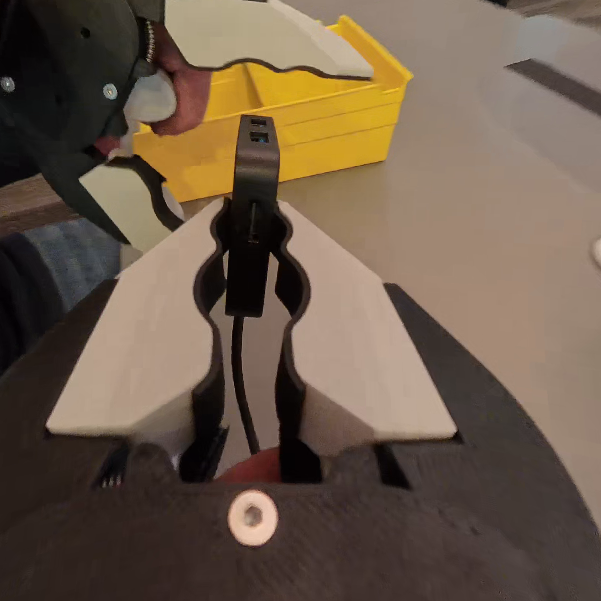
How far away from the viewer does the switch near (252, 230) sit?
1. 12 cm
2. 56 cm
3. 123 cm
4. 26 cm
1
Can you estimate how far the switch near (252, 230) is from the grey table near (498, 230)?
1. 35 cm
2. 8 cm
3. 17 cm
4. 4 cm
1
Which is closer to where the photo was taken from, the surface at (157, 259) or the grey table near (498, 230)?
1. the grey table near (498, 230)
2. the surface at (157, 259)
2
Pick the farther one: the surface at (363, 284) or the yellow ribbed plastic bin near (316, 141).
1. the surface at (363, 284)
2. the yellow ribbed plastic bin near (316, 141)
2
